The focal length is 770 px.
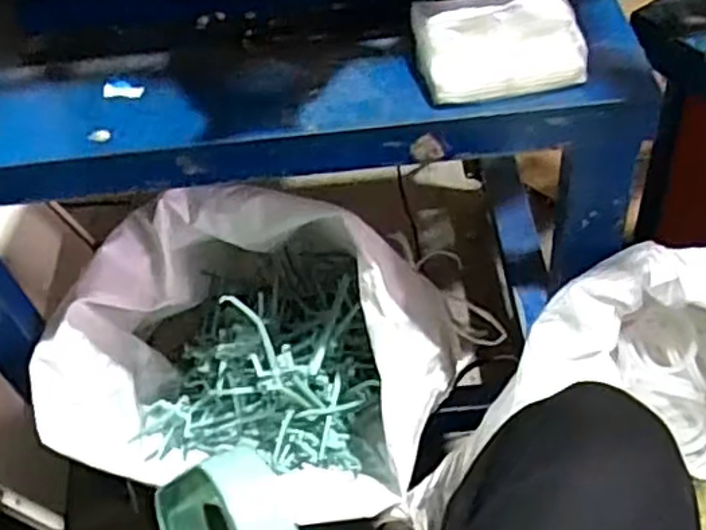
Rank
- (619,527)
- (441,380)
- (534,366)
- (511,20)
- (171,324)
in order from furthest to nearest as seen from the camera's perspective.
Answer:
(171,324) → (441,380) → (534,366) → (511,20) → (619,527)

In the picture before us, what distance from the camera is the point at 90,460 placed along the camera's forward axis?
75.8 cm

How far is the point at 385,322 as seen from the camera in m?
0.720

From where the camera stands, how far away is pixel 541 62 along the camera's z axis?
571 millimetres

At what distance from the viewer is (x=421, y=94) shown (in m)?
0.599

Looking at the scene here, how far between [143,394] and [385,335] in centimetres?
31.9

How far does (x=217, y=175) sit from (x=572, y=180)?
1.000 ft

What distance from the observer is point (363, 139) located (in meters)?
0.601

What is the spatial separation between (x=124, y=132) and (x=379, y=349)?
0.292m

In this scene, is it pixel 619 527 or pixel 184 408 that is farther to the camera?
pixel 184 408

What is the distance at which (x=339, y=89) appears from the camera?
2.014 feet

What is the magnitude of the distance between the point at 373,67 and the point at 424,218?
884 mm

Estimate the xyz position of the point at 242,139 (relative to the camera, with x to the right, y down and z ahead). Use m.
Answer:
(-0.084, -0.097, 0.599)

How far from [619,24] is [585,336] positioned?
0.262m

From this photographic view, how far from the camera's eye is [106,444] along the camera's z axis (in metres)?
0.779

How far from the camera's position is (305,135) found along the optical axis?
23.41 inches

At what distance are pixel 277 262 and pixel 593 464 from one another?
0.694m

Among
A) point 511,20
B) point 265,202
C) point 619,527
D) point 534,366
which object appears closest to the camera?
point 619,527

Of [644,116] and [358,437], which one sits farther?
[358,437]

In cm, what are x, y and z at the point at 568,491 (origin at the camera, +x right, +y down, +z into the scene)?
(11.7, 12.3, 41.6)

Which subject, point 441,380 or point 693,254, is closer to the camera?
point 693,254

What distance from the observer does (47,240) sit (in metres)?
1.342

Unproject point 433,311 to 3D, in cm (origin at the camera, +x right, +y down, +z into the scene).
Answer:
(8.9, 5.1, 85.5)
